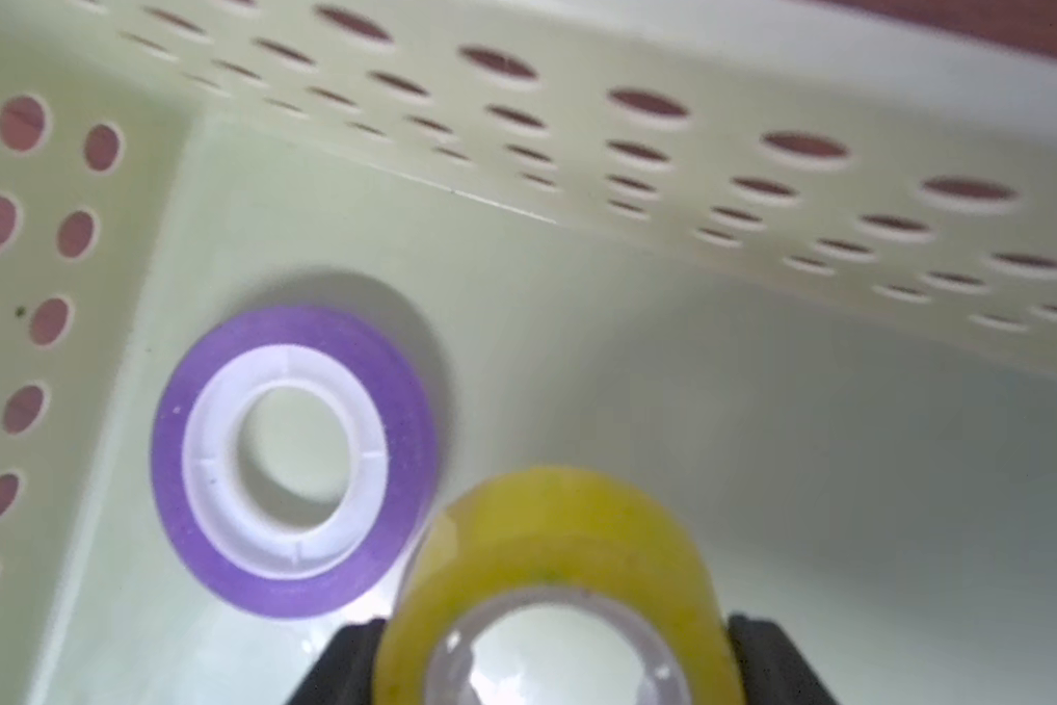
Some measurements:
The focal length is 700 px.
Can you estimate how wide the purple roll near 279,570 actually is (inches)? Close to 2.2 inches.
